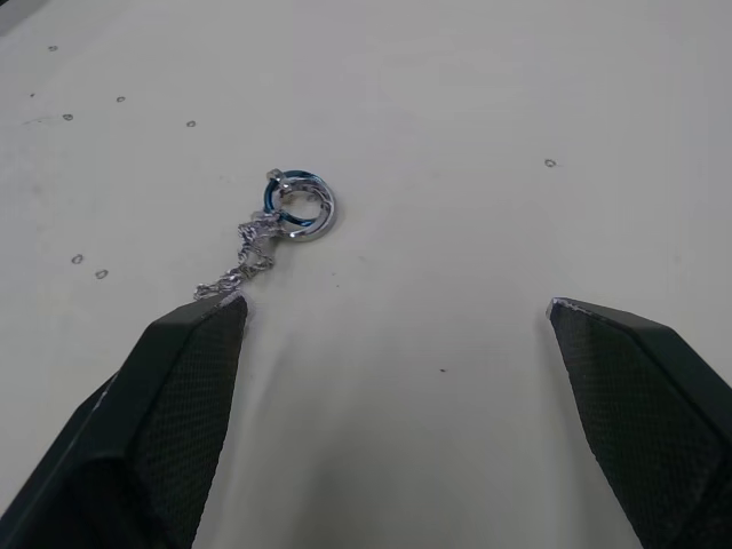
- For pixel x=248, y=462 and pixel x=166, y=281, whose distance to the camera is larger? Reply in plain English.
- In this photo, of pixel x=248, y=462 and pixel x=166, y=281, the more distant one is pixel x=166, y=281.
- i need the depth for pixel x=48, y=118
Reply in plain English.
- The z-distance from the camera to pixel x=48, y=118 is 17.8 cm.
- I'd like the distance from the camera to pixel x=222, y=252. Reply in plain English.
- From where the picture was taken, pixel x=222, y=252 is about 13.6 cm away.
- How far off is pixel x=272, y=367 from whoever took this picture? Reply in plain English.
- The picture puts pixel x=272, y=367 at a depth of 11.3 cm.
